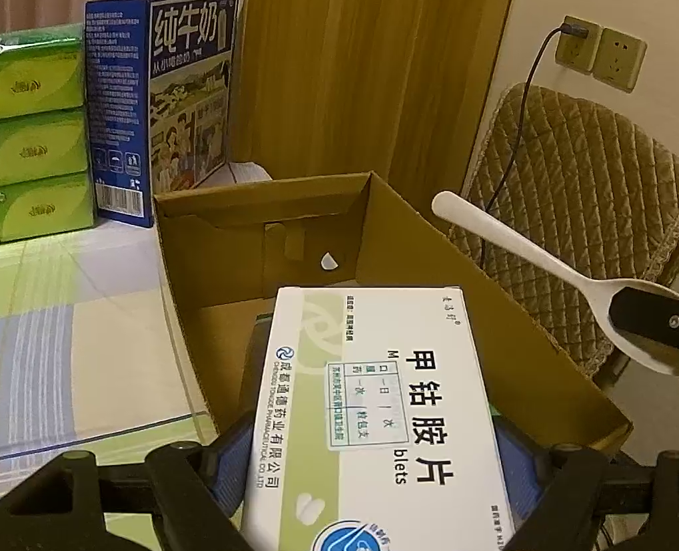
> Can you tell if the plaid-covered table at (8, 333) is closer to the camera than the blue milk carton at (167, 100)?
Yes.
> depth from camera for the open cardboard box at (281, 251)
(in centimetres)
Approximately 47.9 cm.
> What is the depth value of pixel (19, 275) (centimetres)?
Approximately 48.4 cm.
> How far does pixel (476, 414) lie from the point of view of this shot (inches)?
Approximately 5.1 in.
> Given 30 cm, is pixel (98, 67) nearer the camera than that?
No.
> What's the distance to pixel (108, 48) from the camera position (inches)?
Approximately 18.4 in.
